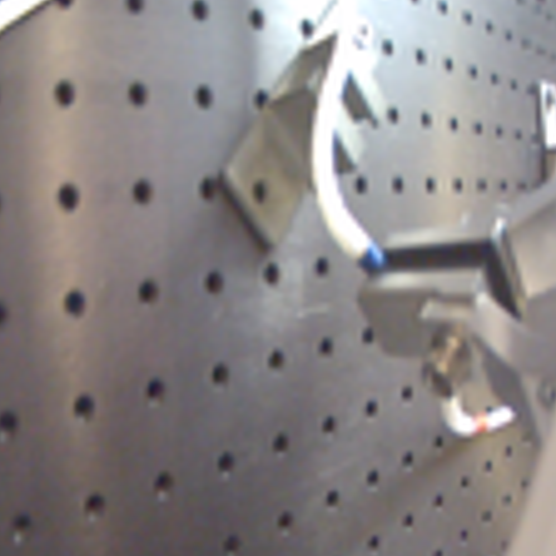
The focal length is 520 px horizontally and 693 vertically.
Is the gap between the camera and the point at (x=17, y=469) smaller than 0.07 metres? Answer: No.
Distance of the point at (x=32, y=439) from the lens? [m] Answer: 0.142
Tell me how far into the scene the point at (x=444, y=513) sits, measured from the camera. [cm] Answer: 25.7
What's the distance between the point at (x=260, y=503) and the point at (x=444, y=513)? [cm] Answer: 12.1
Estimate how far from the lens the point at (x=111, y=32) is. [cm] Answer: 15.6
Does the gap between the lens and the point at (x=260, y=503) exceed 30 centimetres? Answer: No.
